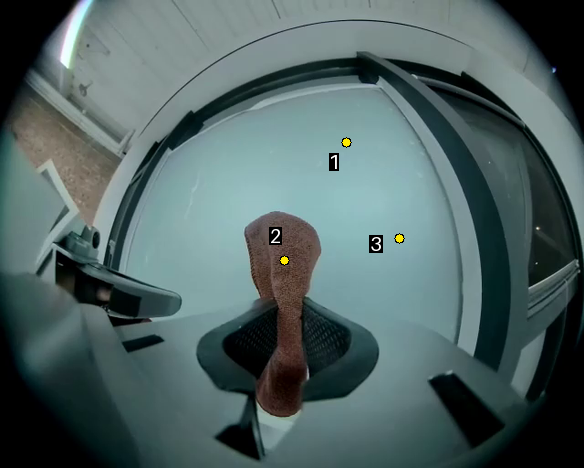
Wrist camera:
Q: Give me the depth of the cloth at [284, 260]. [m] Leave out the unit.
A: 0.100
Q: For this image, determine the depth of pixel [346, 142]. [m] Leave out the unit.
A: 0.344
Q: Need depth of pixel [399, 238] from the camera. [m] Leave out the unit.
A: 0.233
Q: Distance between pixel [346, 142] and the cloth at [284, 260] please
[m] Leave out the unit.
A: 0.406
